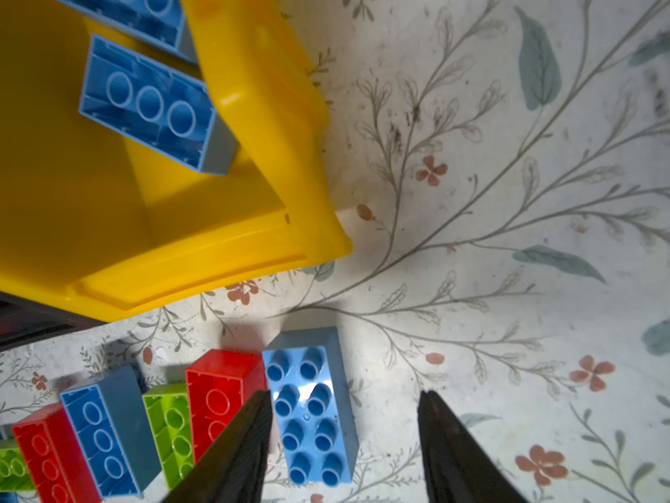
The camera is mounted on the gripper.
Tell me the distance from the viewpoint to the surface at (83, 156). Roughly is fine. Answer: Looks like 13 centimetres.
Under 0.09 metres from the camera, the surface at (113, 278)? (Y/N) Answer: N.
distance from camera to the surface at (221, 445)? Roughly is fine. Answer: 7 centimetres or so.
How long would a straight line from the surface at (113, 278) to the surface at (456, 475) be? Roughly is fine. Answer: About 13 centimetres.
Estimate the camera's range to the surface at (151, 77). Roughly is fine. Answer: It's about 13 centimetres away.
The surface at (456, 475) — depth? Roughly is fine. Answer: Looks like 6 centimetres.
